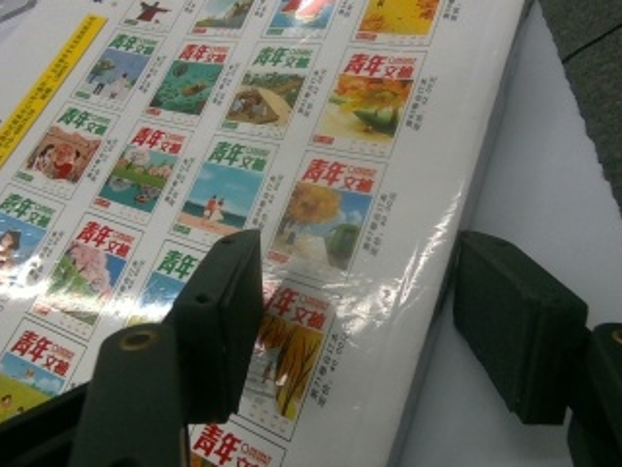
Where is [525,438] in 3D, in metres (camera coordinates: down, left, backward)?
(0.045, -0.047, -0.090)

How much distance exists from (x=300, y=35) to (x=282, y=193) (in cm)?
6.2

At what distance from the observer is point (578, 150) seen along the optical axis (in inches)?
4.39

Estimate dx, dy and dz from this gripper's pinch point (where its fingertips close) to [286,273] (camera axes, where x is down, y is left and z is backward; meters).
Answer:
(0.004, 0.018, -0.002)

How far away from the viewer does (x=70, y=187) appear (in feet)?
0.518

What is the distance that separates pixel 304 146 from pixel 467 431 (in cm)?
8.9

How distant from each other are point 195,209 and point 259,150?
1.10 inches

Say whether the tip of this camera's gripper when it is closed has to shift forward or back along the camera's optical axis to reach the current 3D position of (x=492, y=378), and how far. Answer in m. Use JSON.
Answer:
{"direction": "back", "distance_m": 0.035}

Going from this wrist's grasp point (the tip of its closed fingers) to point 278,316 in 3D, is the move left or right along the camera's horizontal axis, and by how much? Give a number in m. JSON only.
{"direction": "left", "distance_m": 0.020}

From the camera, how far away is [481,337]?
0.080 metres

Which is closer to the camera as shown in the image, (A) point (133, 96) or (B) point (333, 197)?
(B) point (333, 197)

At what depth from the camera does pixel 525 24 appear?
13.0 centimetres

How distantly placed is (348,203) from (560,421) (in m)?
0.071

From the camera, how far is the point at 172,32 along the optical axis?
0.174 metres

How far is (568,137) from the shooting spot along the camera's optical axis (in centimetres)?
11.4

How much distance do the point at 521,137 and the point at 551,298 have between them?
68 millimetres

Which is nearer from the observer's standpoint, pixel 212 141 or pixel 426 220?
pixel 426 220

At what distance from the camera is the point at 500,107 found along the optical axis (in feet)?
0.391

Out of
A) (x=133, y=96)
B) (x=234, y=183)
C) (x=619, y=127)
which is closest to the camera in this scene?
(x=234, y=183)

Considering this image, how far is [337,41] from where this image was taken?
5.60 inches

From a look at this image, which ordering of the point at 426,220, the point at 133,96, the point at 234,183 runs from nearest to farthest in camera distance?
the point at 426,220 < the point at 234,183 < the point at 133,96

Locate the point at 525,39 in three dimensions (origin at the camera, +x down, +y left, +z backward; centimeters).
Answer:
(-6.0, -6.7, -12.9)

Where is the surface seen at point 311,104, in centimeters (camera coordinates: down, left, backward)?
(-4.2, 0.0, -13.6)

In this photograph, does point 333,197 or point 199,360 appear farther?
point 333,197

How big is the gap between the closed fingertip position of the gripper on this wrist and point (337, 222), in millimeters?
12

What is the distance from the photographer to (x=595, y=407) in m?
0.061
